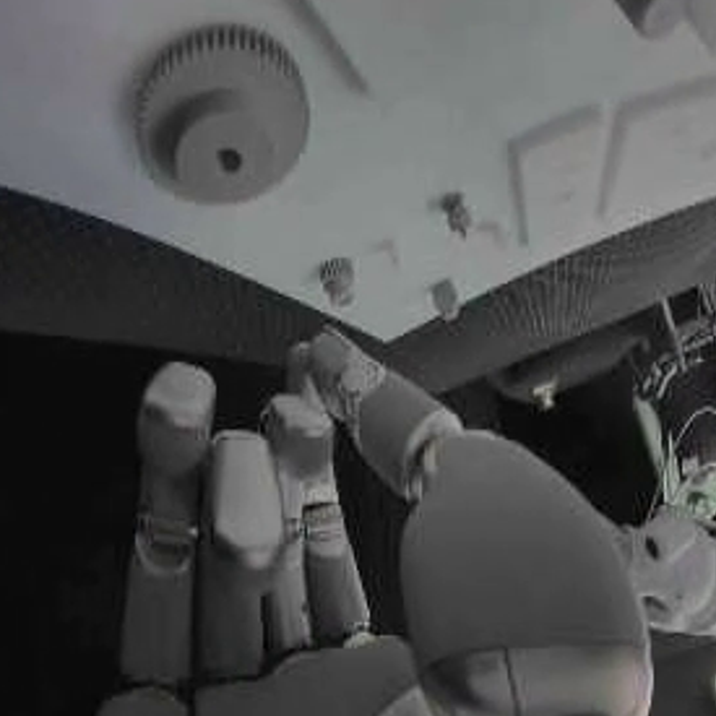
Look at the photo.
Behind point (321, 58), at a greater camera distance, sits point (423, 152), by 5 centimeters.
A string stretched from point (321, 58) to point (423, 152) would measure 7 centimeters.
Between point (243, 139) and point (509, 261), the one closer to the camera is point (243, 139).
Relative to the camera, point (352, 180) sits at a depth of 17 centimeters.
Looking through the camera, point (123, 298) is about 19 centimeters away.
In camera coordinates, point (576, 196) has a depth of 20 centimeters.
